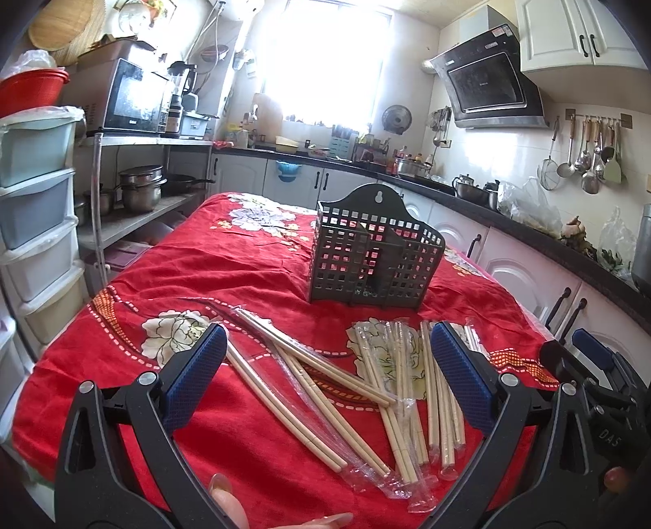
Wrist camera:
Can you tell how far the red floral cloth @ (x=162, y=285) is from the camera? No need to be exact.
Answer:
The red floral cloth @ (x=162, y=285) has a depth from the camera of 11 inches.
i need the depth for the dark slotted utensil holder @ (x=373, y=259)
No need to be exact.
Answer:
Seen from the camera, the dark slotted utensil holder @ (x=373, y=259) lies at a depth of 13 inches.
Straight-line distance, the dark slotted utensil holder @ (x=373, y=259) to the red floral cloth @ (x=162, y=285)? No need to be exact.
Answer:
The distance from the dark slotted utensil holder @ (x=373, y=259) to the red floral cloth @ (x=162, y=285) is 11 inches.
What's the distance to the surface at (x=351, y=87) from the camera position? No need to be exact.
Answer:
The depth of the surface at (x=351, y=87) is 80 inches.
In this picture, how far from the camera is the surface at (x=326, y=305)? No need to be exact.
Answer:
From where the picture was taken, the surface at (x=326, y=305) is about 13 inches away.
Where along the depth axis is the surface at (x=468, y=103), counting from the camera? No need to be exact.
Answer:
The picture puts the surface at (x=468, y=103) at a depth of 52 inches.
